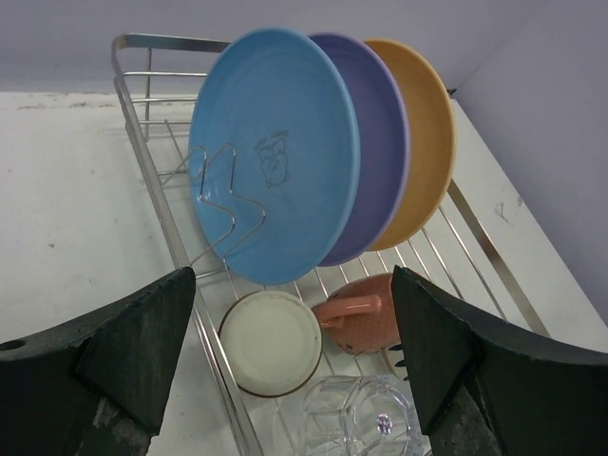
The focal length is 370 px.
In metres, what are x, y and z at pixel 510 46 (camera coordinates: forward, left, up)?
(0.707, -0.388, 0.357)

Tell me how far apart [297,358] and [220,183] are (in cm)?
17.9

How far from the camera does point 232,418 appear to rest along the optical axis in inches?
10.37

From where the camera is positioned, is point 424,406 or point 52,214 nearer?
point 424,406

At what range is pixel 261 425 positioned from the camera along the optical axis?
0.31 m

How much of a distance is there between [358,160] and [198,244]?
0.637 feet

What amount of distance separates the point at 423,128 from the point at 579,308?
516 mm

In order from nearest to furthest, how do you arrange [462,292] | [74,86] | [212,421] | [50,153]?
[212,421], [50,153], [74,86], [462,292]

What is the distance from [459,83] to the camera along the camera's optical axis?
78.4cm

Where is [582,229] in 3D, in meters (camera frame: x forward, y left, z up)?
(0.664, -0.495, 0.003)

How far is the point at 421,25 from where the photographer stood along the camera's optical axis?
0.56m

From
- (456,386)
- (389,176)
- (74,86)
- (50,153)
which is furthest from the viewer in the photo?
(74,86)

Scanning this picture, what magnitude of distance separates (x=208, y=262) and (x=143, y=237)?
0.204ft

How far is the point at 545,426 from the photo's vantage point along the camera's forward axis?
6.4 centimetres

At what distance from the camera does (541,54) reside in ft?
2.20

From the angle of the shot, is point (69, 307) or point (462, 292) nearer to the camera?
point (69, 307)

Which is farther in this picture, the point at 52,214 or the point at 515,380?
the point at 52,214

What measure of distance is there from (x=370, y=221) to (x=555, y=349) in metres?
0.22

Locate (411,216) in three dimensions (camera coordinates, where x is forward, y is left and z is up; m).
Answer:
(0.322, -0.088, 0.013)

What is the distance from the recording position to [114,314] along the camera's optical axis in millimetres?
95

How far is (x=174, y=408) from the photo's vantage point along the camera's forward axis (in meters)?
0.29

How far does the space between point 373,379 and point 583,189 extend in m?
0.63

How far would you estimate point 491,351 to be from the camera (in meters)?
0.08
